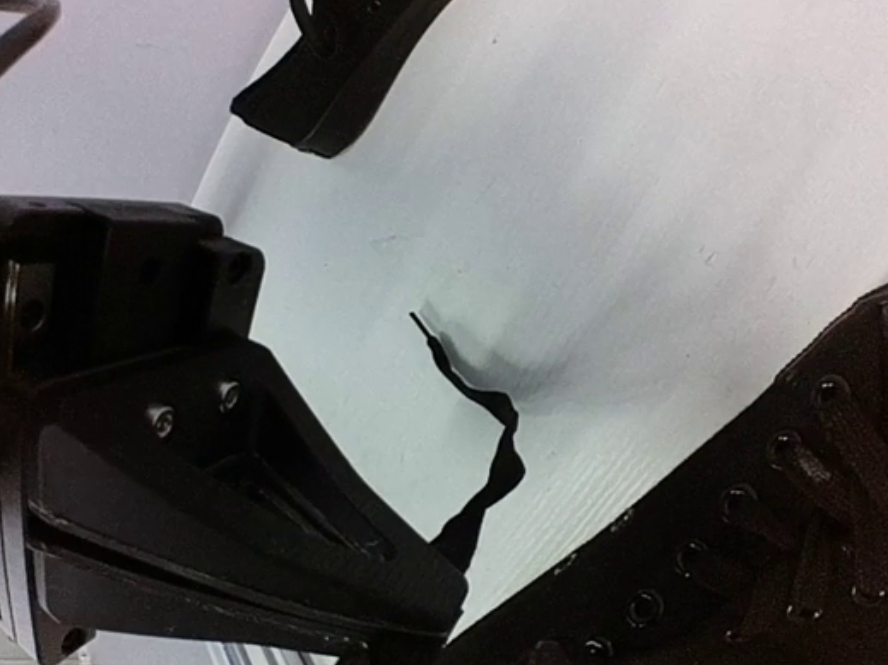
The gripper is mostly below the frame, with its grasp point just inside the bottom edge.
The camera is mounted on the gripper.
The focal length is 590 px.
Gripper needs to go left or right to reach the shoe at pixel column 820, row 556?
Right.

Is the gripper going to be short of the shoe at pixel column 820, row 556 even after moving 3 centimetres in the direction it points? Answer yes or no.
No.

